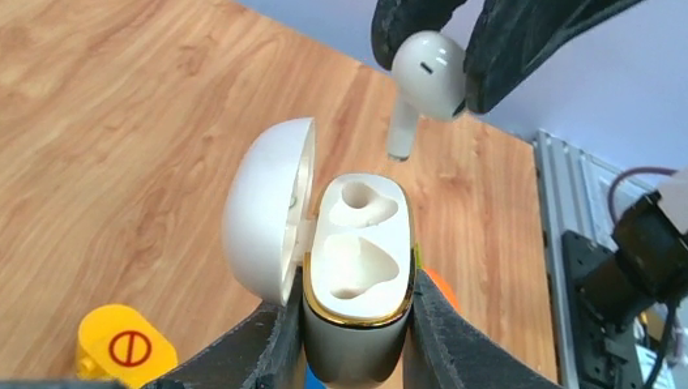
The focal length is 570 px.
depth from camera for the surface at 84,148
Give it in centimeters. 46.6 centimeters
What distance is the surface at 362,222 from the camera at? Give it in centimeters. 12.8 centimeters
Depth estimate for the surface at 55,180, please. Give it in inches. 17.1 inches
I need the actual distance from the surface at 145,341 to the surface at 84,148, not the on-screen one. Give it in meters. 0.201 meters
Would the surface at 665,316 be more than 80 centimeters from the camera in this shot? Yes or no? no
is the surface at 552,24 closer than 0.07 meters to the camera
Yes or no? no
